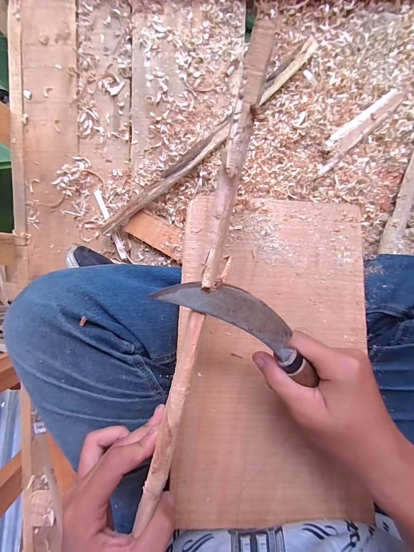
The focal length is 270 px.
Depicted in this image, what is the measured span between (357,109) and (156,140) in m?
0.33

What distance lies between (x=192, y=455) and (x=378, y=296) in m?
0.26

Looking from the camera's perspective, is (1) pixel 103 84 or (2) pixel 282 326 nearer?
(2) pixel 282 326

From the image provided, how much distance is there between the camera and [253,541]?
24.0cm

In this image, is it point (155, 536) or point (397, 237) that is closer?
point (155, 536)

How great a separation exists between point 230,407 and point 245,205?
0.21m

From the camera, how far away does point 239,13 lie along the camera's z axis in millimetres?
424

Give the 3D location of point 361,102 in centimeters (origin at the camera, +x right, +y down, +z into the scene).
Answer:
(24.6, -27.6, 43.6)

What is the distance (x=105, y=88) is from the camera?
0.44 metres

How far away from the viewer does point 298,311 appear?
0.29 meters

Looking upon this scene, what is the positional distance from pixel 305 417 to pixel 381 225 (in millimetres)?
377

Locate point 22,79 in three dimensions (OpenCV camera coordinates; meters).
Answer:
(-0.290, -0.309, 0.432)

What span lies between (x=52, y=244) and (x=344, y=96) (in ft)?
1.74

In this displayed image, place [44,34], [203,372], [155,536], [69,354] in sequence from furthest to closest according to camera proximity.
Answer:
[44,34] > [203,372] > [69,354] > [155,536]

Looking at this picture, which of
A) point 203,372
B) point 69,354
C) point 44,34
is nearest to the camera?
point 69,354

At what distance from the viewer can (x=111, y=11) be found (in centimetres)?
42.3

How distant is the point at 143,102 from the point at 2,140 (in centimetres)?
23.2

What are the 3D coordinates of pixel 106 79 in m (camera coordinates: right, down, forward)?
(-0.159, -0.311, 0.434)

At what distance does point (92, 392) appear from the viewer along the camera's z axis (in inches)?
10.06

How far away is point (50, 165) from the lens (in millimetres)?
445

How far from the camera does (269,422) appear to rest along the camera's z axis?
271 millimetres

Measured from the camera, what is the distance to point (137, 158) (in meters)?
0.45

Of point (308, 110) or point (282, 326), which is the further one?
point (308, 110)
